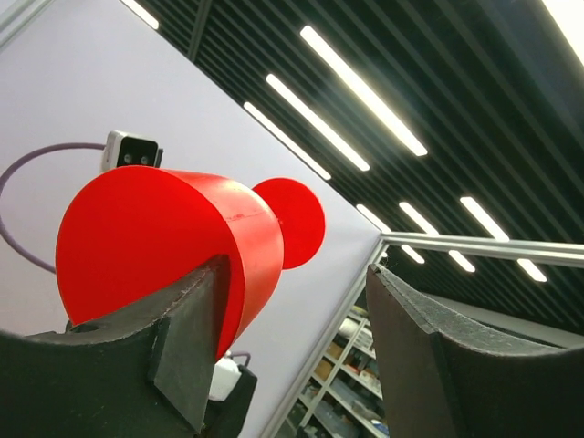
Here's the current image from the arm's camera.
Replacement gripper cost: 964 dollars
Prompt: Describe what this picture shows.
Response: A red cylinder-like object is seen close up near dark gripper fingers, with a pale panel and a dark ceiling with bright strip lights behind it.

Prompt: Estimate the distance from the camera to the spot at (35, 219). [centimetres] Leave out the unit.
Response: 74

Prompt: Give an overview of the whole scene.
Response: The view is tilted and looks up in a large indoor space with rows of bright lights on a dark ceiling. A red rounded object sits by the black gripper fingers in front of a plain pale panel. Shelves holding various items can be seen in the background at the lower right.

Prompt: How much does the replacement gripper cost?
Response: 964 dollars

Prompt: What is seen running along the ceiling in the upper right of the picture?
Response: Long strip lights

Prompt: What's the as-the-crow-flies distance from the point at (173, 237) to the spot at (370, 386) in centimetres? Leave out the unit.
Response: 520

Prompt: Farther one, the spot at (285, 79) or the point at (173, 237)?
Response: spot at (285, 79)

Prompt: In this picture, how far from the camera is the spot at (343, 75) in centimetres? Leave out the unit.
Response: 251

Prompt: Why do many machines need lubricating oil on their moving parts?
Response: Oil reduces friction and wear between the parts as they move.

